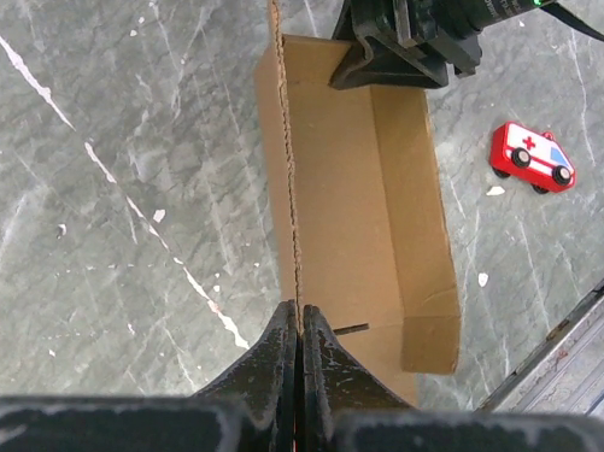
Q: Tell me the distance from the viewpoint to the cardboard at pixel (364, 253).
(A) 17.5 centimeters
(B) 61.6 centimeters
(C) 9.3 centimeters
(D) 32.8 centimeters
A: (D)
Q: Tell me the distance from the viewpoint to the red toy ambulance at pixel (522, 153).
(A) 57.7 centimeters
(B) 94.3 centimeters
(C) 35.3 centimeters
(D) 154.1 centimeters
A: (C)
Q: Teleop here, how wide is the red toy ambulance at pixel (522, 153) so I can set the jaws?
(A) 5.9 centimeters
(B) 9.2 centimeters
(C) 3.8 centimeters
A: (C)
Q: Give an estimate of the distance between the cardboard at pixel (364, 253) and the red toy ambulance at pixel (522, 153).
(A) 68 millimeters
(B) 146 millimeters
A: (B)
